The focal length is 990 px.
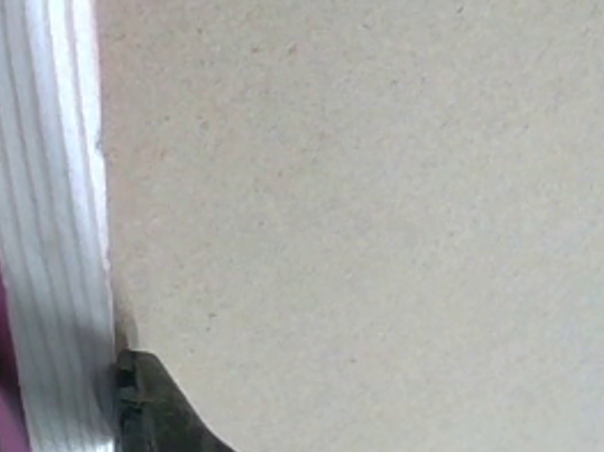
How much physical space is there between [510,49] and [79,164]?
0.080 m

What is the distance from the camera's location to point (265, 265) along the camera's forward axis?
17.1cm

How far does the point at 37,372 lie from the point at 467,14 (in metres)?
0.085

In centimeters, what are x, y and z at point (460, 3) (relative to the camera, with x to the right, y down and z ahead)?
(2.3, -3.3, 15.7)

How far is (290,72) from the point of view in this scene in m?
0.144

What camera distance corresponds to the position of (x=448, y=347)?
0.762ft

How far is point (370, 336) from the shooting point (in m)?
0.209

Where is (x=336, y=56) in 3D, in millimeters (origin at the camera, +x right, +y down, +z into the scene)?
(4, -25, 148)

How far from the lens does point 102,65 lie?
0.123m

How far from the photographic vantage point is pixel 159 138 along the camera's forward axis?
0.137 m

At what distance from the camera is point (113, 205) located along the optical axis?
141 millimetres

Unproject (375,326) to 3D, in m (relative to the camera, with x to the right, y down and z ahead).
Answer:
(0.014, 0.020, 0.208)

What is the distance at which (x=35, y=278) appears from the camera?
0.435 feet

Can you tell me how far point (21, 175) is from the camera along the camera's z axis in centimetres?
12.1

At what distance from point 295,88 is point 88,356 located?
0.167 ft

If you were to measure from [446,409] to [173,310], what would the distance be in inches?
4.34
